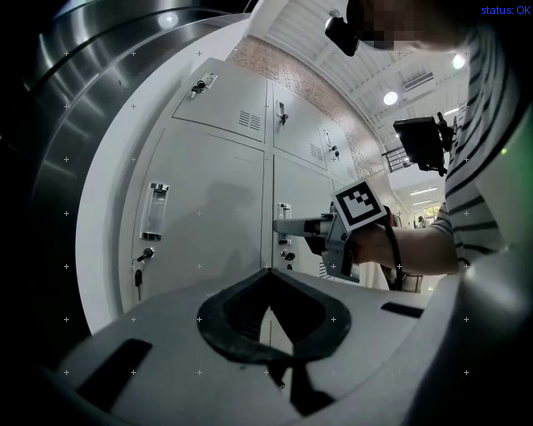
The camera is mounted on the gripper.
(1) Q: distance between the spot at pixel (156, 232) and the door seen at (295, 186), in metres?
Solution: 0.360 meters.
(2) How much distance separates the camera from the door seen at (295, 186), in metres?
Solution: 0.369 meters.
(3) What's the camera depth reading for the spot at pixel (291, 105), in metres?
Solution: 0.461 meters.
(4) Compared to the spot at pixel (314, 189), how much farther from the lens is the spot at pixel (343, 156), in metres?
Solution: 0.195 meters.
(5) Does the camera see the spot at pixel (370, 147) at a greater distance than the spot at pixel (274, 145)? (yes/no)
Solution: Yes.
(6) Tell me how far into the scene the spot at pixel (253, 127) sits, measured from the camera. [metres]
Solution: 0.335 meters.
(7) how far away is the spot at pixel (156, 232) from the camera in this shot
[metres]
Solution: 0.186 meters.
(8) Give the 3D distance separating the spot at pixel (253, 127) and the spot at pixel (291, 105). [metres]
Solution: 0.301 meters.
